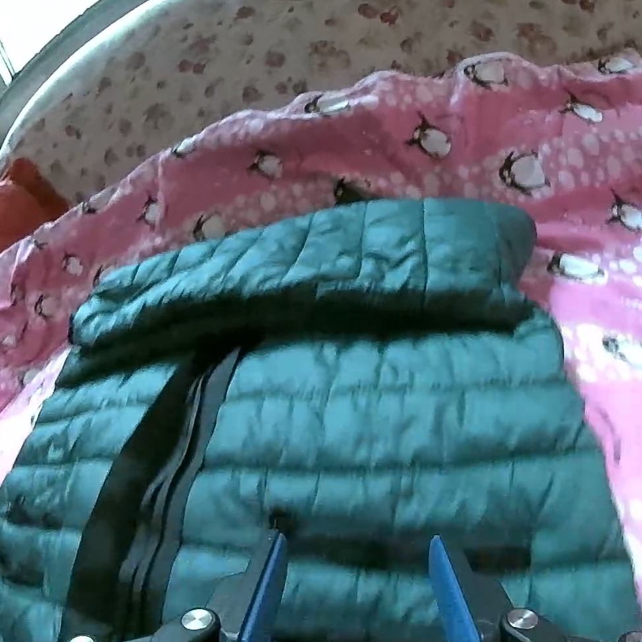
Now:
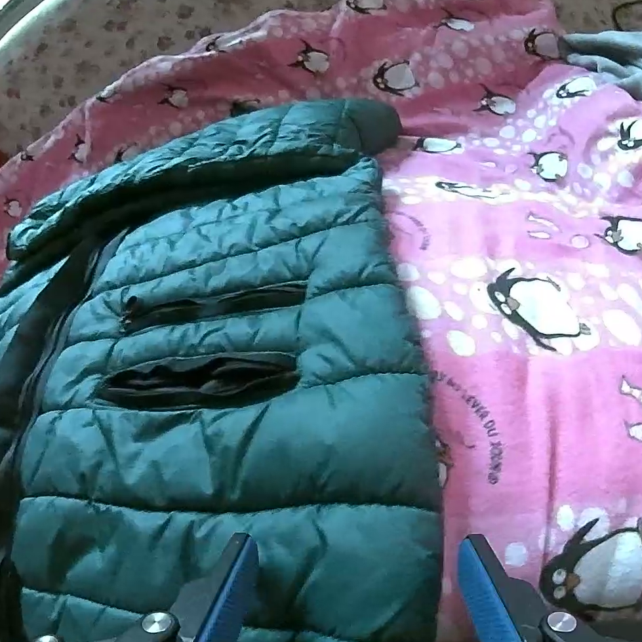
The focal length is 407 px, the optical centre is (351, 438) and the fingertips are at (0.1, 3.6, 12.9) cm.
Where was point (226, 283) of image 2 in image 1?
[425, 522]
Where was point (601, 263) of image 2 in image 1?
out of view
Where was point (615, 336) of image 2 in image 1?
out of view
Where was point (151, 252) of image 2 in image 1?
[288, 423]
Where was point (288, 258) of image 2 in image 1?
[505, 501]
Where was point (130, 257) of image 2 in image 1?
[257, 421]
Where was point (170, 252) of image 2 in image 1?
[321, 433]
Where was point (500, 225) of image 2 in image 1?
out of view
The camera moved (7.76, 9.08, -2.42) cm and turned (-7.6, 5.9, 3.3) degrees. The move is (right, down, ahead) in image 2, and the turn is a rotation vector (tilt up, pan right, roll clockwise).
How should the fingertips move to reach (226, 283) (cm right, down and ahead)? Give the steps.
In image 1: (425, 522)
Lens distortion: too large to triangulate
Depth by eye: about 19.0 cm
Right of the camera: about -6.4 cm
Down from the camera: about -7.9 cm
From the fingertips = (right, down, depth) - fingertips = (-6.4, -7.9, 19.0) - (0.1, 3.6, 12.9) = (-6.5, -11.5, 6.1) cm
Would closing now pinch that exact spot? no
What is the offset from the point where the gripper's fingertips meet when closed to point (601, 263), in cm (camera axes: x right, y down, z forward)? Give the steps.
In image 1: out of view, so can't triangulate
Depth by eye: about 19.2 cm
Right of the camera: about 14.9 cm
Down from the camera: about -10.5 cm
From the fingertips = (right, down, depth) - fingertips = (14.9, -10.5, 19.2) - (0.1, 3.6, 12.9) = (14.8, -14.1, 6.3) cm
Would closing now pinch that exact spot? no
